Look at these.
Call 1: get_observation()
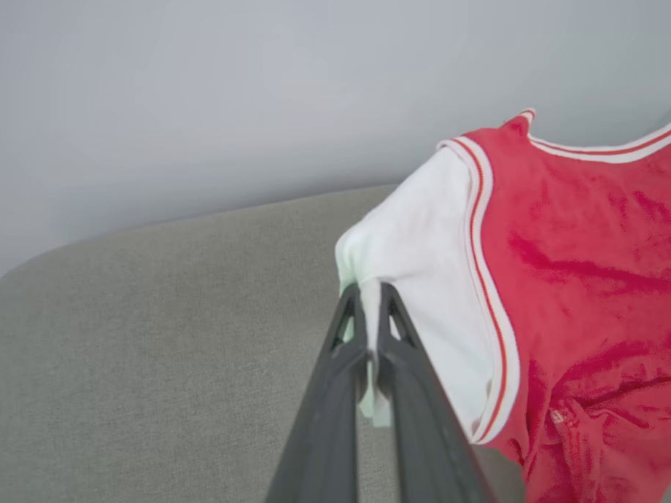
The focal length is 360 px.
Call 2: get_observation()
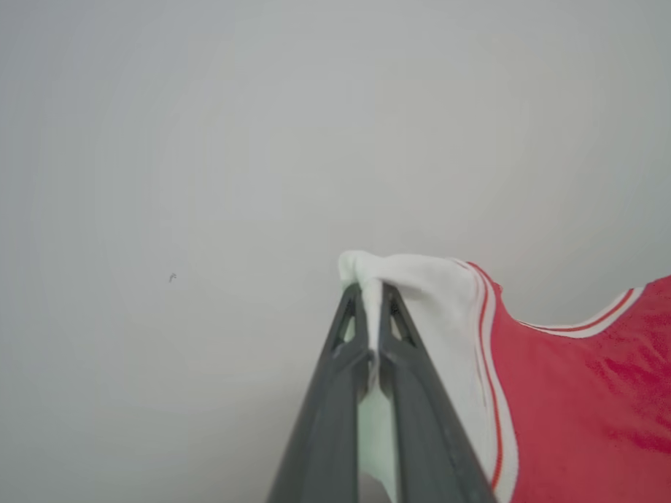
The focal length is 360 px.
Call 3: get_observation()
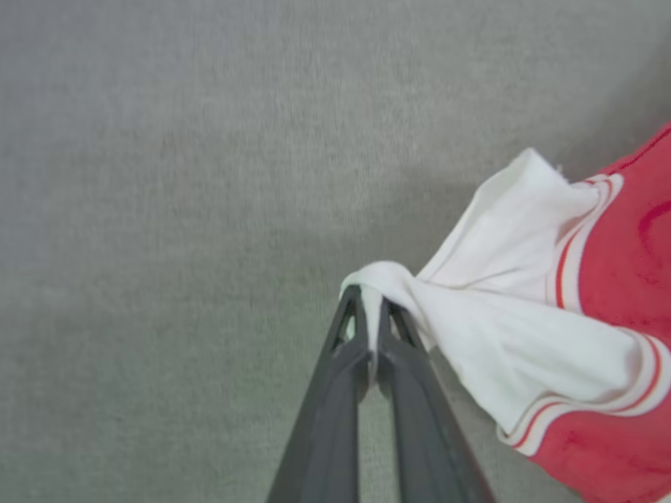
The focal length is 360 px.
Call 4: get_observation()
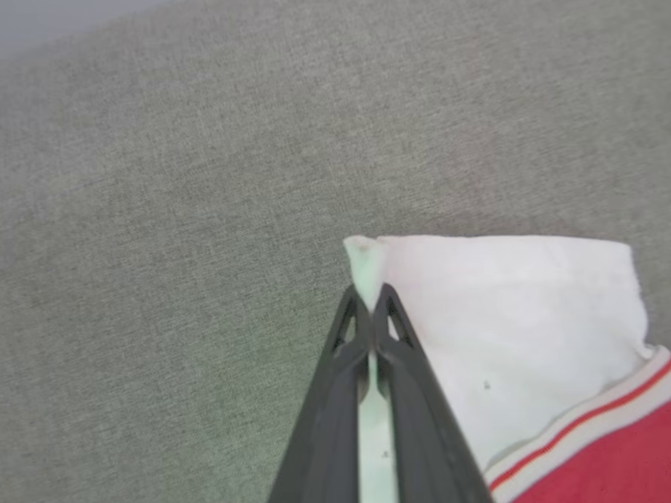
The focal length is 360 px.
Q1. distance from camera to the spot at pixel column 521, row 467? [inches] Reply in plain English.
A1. Depth: 5.4 in.

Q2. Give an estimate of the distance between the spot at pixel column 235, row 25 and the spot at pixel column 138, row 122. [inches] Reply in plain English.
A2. About 2.5 in apart.

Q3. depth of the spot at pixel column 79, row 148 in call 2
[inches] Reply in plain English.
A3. The spot at pixel column 79, row 148 in call 2 sits about 12.2 in away.

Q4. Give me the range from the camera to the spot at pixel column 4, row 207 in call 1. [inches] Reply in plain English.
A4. The spot at pixel column 4, row 207 in call 1 sits about 18.1 in away.

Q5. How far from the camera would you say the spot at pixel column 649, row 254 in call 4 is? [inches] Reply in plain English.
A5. About 5.5 in.

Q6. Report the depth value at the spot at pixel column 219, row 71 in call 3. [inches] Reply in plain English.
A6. 7.3 in from the camera.

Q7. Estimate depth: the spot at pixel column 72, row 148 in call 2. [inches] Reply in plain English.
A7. Somewhere near 12.2 in.

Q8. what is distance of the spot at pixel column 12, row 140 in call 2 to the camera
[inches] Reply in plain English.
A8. It's about 11.7 in away.

